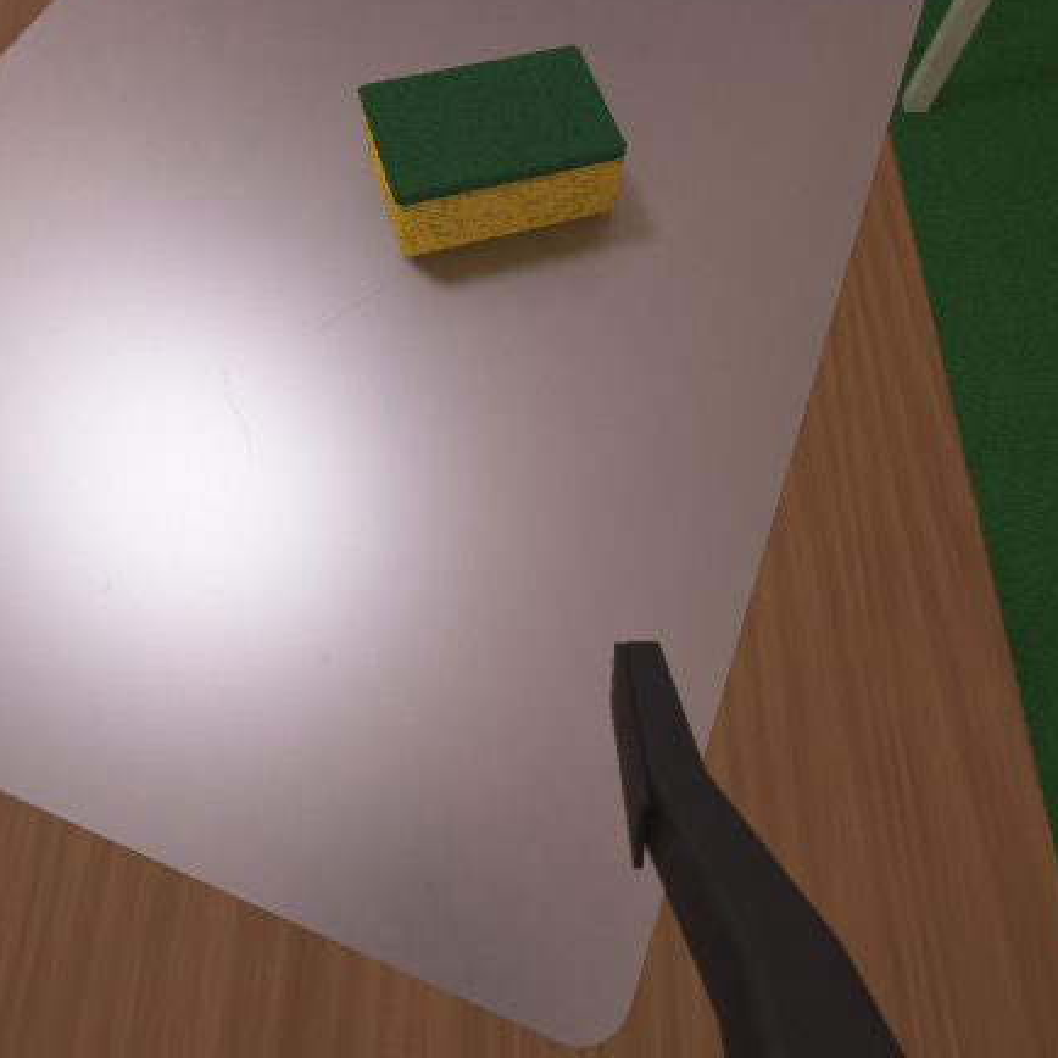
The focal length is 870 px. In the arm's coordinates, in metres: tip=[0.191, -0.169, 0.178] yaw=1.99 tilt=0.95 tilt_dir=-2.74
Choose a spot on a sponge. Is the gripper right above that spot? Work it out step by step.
Sponge: at (491, 147)
Where the gripper would land, going straight down: (391, 792)
Error right in the image ≈ 0.028 m
Error up in the image ≈ 0.226 m
Image right, in the arm's axes = (cos(yaw), sin(yaw)) = (cos(1.99), sin(1.99)) = (-0.407, 0.913)
Image up, in the arm's axes = (-sin(yaw), cos(yaw)) = (-0.913, -0.407)
Move = error right × image right + error up × image up = 0.028 × (-0.407, 0.913) + 0.226 × (-0.913, -0.407) = (-0.218, -0.066) m
Target = tip + move = (0.191, -0.169) + (-0.218, -0.066) = (-0.027, -0.235) m
Distance to move = √((-0.218)² + (-0.066)²) = 0.228 m
Lined up (within 0.02 m)? 0.228 ≥ 0.02, so no
